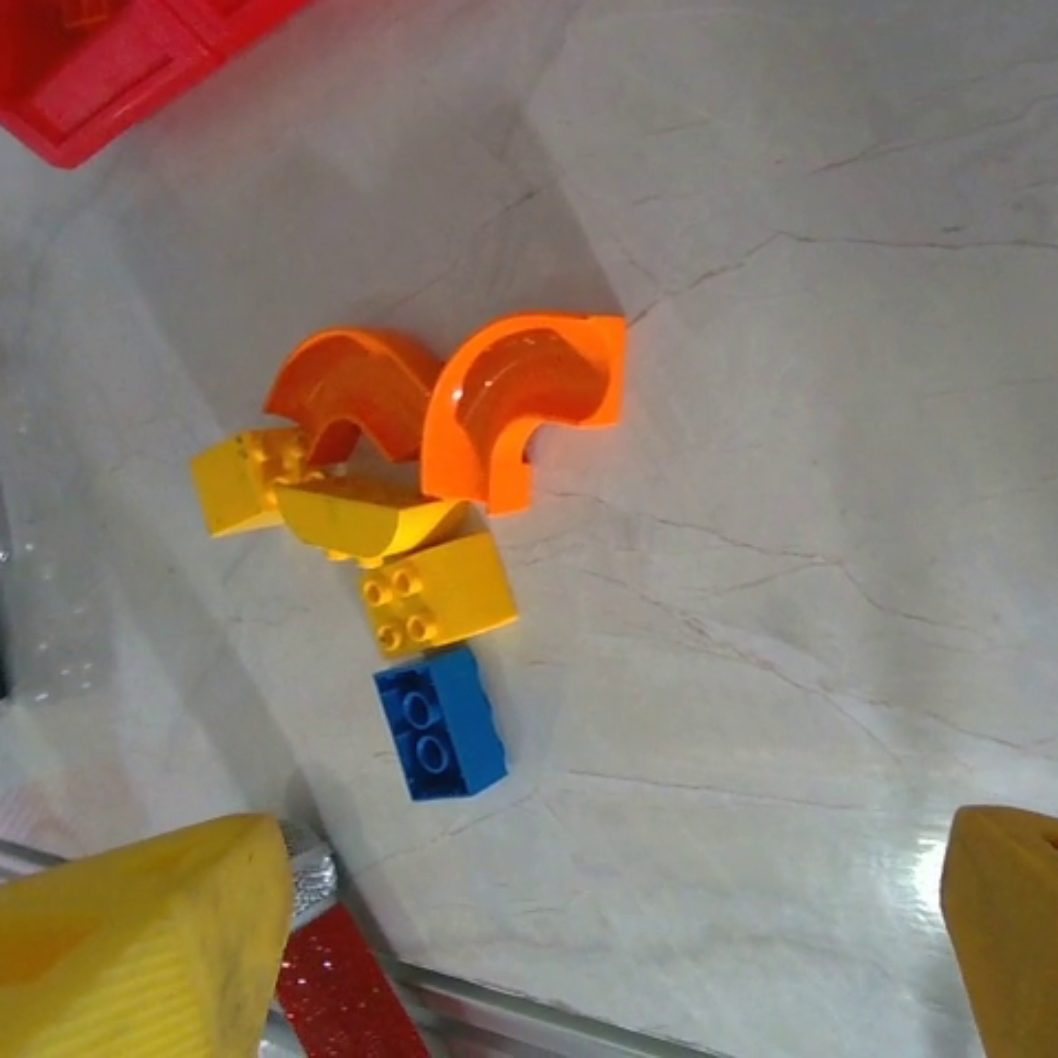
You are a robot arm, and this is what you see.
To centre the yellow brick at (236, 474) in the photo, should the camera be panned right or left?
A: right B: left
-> B
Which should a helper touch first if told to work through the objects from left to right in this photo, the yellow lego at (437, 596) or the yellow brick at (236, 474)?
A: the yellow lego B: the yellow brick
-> B
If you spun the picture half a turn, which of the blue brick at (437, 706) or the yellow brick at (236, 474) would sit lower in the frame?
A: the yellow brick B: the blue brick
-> A
